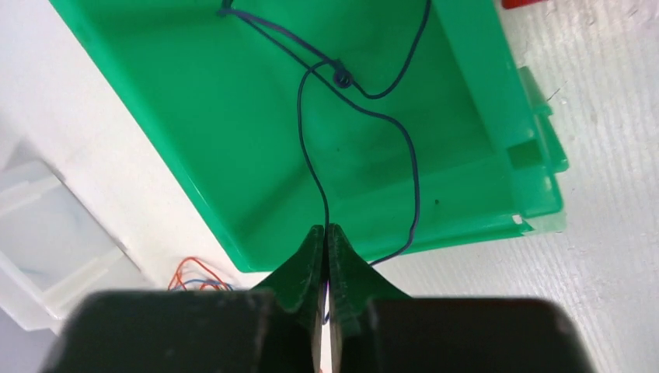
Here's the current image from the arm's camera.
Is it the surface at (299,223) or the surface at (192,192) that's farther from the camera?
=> The surface at (299,223).
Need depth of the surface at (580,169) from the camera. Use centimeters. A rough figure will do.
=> 15 cm.
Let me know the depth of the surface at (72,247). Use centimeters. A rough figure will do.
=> 31 cm.
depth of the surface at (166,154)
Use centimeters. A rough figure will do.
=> 13 cm.
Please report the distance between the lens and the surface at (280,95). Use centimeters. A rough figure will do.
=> 18 cm.
